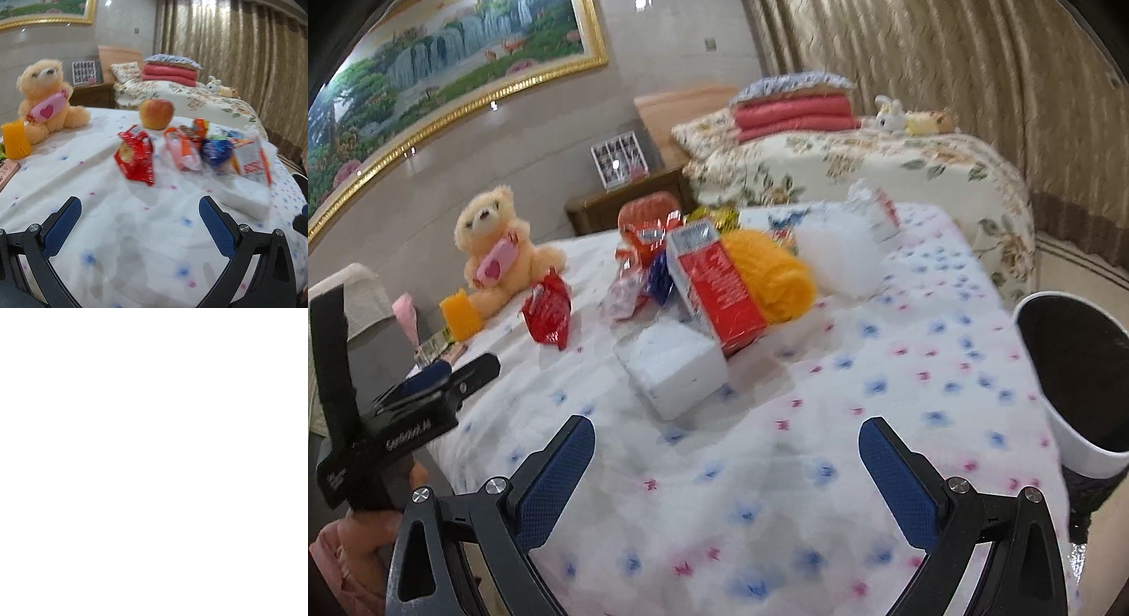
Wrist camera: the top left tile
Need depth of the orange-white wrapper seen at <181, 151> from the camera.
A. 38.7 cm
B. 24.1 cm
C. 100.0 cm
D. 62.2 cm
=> B
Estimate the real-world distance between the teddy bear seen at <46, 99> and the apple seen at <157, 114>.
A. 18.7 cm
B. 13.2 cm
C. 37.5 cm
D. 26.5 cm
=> D
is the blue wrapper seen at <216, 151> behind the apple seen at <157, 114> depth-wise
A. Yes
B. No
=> B
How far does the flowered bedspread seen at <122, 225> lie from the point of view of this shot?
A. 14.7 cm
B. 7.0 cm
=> A
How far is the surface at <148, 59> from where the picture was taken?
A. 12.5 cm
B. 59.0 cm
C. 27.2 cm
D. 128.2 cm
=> D
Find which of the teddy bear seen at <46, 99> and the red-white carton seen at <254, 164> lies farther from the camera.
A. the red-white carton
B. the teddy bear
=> B
